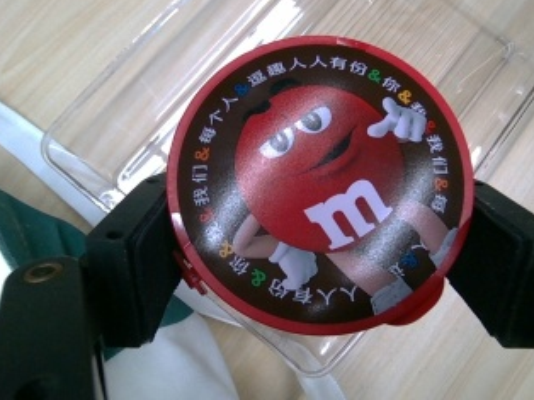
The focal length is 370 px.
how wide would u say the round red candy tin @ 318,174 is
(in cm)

6.9 cm

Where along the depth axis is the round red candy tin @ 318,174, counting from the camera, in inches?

3.3 in

